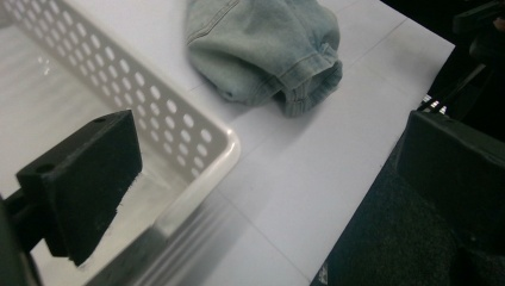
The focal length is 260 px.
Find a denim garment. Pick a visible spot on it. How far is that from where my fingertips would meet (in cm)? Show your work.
Where the fingertips would meet: pixel (263, 131), depth ~ 10.8 cm
Denim garment: pixel (263, 42), depth ~ 24.2 cm
Forward = object depth - fingertip depth = 24.2 - 10.8 = 13.4 cm
Right of the fingertips ~ 0.6 cm
Down from the fingertips ~ -9.0 cm
Distance = sqrt(forward**2 + right**2 + down**2) = sqrt(13.4**2 + 0.6**2 + (-9.0)**2) = 16.2 cm
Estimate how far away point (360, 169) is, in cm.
27.0
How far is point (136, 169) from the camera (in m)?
0.088
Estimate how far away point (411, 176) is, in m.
0.084
